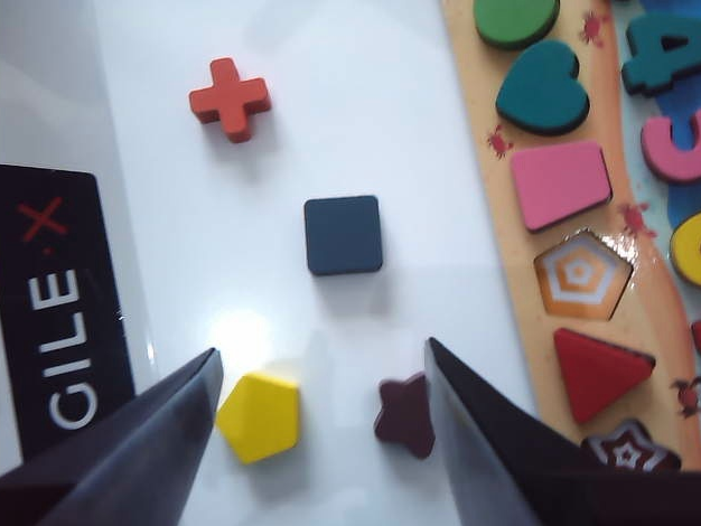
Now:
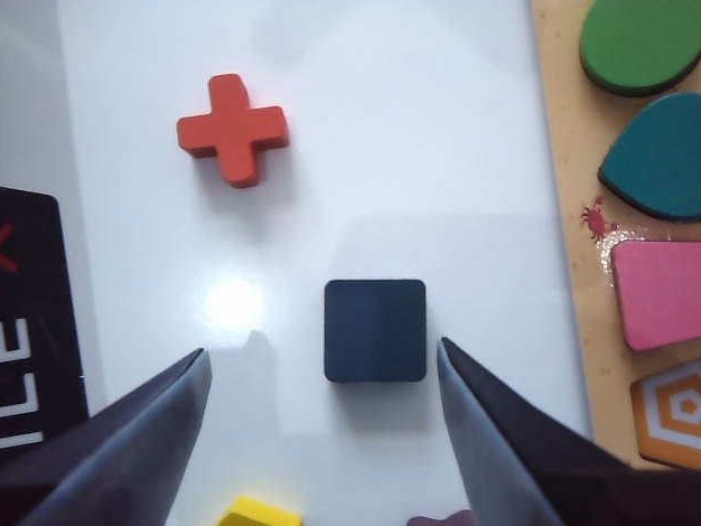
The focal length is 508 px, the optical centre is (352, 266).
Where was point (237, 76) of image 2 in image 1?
[230, 59]
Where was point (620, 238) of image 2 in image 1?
[516, 152]
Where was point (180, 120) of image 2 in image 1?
[191, 92]
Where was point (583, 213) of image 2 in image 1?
[489, 138]
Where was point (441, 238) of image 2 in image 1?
[389, 168]
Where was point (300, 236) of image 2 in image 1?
[284, 175]
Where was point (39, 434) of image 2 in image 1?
[88, 361]
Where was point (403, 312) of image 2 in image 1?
[362, 219]
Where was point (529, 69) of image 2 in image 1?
[443, 41]
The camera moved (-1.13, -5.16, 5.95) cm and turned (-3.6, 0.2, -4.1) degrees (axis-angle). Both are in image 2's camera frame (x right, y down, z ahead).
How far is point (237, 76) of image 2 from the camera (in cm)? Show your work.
Match in image 1: (230, 59)
Lens distortion: small
With the camera's turn undone = (230, 59) rotated by (3.6, -0.2, 4.1) degrees = (241, 12)
Parallax in y = 12 − 76 = -64 px
Pixels from centre = 12 − 266 = -254 px
Depth = (focal length × move down − pixels from centre × move ahead) / parallax = (508 × (-5.16) − (-254) × 5.95) / (-64) = (-2621.28 − (-1511.3)) / (-64) = -1109.98 / (-64) = 17.3 cm
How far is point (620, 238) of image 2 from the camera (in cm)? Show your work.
Match in image 1: (516, 152)
Lens distortion: small
With the camera's turn undone = (516, 152) rotated by (3.6, -0.2, 4.1) degrees = (526, 130)
Parallax in y = 130 − 238 = -108 px
Pixels from centre = 130 − 266 = -136 px
Depth = (focal length × move down − pixels from centre × move ahead) / parallax = (508 × (-5.16) − (-136) × 5.95) / (-108) = (-2621.28 − (-809.2)) / (-108) = -1812.08 / (-108) = 16.8 cm
